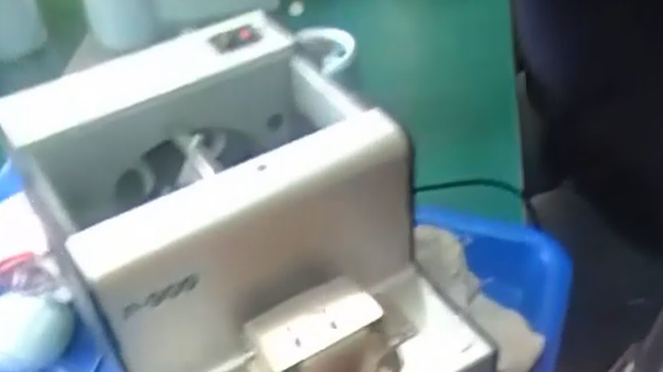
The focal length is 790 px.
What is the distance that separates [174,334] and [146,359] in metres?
0.013

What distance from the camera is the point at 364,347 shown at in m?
0.275

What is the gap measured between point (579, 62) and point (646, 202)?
0.435ft

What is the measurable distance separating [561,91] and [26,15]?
1.350ft

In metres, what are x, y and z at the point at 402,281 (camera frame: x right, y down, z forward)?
(0.029, 0.039, 0.316)

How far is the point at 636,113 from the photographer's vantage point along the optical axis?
1.916 ft

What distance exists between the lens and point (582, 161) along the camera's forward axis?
626mm

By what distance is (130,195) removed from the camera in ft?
1.115

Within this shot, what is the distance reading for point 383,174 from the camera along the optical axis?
0.950ft

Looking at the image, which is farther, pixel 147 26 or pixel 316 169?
pixel 147 26

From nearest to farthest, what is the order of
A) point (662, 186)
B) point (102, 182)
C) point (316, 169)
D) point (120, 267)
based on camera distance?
point (120, 267)
point (316, 169)
point (102, 182)
point (662, 186)

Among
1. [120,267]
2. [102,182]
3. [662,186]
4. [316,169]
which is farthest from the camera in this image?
[662,186]

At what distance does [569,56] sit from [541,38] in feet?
0.109

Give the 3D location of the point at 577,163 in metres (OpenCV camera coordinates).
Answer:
(0.197, -0.017, 0.630)

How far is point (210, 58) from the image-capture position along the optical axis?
0.346m

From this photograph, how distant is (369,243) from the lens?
0.997 feet

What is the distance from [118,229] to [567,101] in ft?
1.375

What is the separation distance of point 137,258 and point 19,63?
47.1 centimetres

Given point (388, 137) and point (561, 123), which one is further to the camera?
point (561, 123)

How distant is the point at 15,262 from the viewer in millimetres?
429

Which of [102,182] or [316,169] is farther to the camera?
[102,182]

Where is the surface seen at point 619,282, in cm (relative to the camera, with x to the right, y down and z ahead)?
(22.6, 7.6, 60.6)

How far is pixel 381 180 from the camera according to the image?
290 mm
